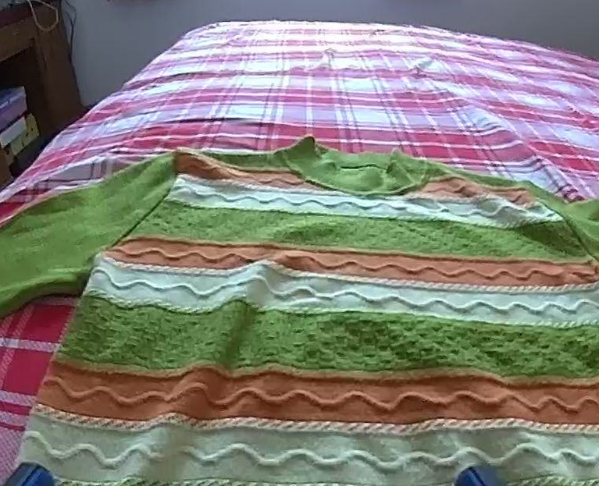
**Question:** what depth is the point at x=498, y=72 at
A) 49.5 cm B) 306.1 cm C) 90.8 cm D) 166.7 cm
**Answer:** C) 90.8 cm

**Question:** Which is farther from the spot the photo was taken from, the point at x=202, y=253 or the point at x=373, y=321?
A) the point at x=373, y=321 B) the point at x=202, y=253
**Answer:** B) the point at x=202, y=253

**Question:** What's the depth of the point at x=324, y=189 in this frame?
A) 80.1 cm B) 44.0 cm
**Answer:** B) 44.0 cm

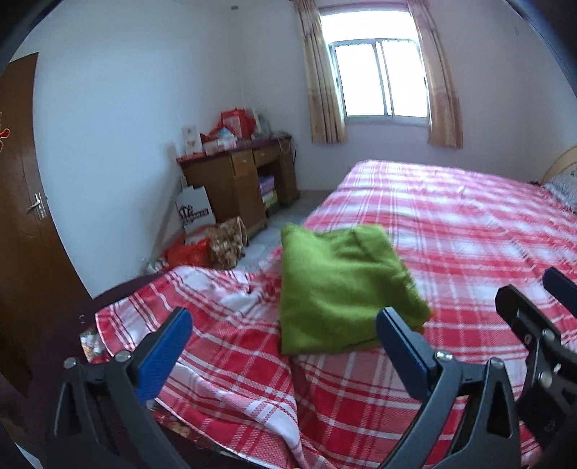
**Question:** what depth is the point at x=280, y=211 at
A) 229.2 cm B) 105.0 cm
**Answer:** A) 229.2 cm

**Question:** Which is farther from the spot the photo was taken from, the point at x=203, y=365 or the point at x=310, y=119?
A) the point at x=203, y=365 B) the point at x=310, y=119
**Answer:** B) the point at x=310, y=119

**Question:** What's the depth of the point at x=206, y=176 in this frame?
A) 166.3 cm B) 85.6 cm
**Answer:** A) 166.3 cm

